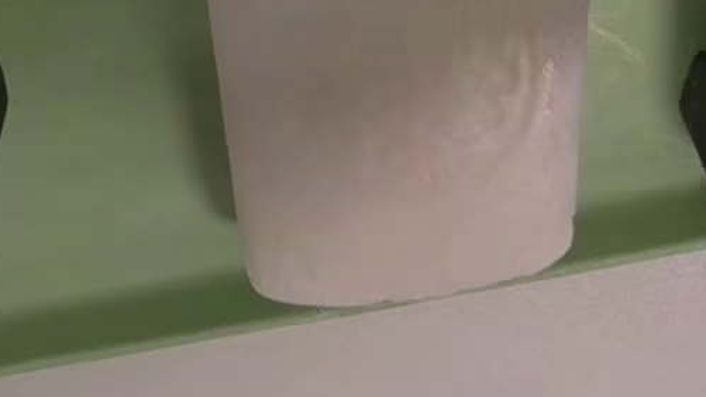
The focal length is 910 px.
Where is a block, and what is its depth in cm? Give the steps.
Pixel: (399, 42)
Opposite edges: (216, 67), (589, 22)
Size in the image = sqrt((589 - 216)^2 + (67 - 22)^2) = 376 px
Actual size: about 5.9 cm
Depth = focal length * actual size / size in the image = 910 * 5.9 / 376 = 14.3 cm
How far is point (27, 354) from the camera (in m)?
0.189
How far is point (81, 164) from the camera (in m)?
0.180
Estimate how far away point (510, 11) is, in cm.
14.0
